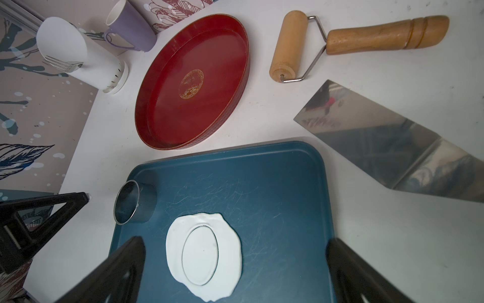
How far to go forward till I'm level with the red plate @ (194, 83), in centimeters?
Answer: 33.1cm
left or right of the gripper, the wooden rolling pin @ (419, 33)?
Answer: Right
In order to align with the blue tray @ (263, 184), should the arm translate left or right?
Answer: Right
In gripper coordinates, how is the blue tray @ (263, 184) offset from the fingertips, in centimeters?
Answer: Right by 2.6cm, down by 5.6cm, forward by 12.6cm
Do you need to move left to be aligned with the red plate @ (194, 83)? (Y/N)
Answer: Y
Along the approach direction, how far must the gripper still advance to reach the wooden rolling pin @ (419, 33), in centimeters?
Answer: 15.9cm
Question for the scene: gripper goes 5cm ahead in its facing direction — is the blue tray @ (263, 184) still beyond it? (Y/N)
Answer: Y
